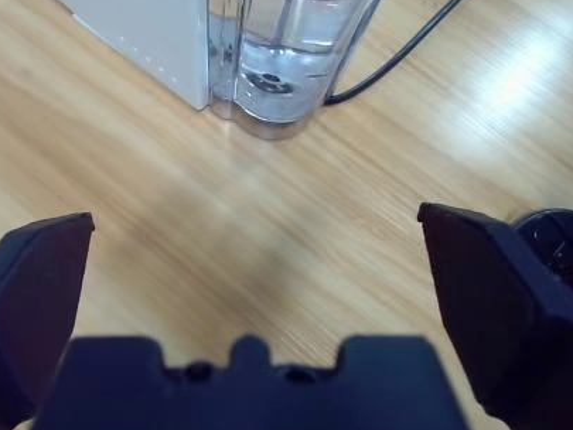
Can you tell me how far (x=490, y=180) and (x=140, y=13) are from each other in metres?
0.270

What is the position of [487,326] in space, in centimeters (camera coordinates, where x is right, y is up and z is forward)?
(4.1, -2.3, 8.9)

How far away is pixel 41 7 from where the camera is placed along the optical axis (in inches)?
12.30

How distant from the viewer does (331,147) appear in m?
0.318

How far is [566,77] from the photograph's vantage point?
1.235 feet

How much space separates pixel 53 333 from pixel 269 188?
0.721ft

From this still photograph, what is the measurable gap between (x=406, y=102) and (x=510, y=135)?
0.085m

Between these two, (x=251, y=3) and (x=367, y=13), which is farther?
(x=367, y=13)

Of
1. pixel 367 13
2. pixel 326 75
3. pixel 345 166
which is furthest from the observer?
pixel 345 166

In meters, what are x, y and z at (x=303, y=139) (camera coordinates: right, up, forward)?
(0.012, 0.056, 0.316)

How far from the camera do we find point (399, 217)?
31.0cm

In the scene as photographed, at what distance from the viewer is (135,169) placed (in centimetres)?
28.5

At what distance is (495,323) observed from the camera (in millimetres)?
87

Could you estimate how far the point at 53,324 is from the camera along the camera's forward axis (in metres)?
0.088

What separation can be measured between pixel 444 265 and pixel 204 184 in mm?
209

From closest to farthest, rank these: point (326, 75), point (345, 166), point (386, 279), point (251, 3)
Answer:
point (251, 3), point (326, 75), point (386, 279), point (345, 166)

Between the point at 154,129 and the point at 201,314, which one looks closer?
the point at 201,314

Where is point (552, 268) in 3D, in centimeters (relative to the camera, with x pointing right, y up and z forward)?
(18.2, -3.7, 30.4)

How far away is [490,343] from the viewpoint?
88 mm

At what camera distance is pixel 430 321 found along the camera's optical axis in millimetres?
289

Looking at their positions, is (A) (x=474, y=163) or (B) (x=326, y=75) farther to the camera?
(A) (x=474, y=163)

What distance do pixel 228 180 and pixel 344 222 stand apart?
0.087 m

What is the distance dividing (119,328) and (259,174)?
140 millimetres
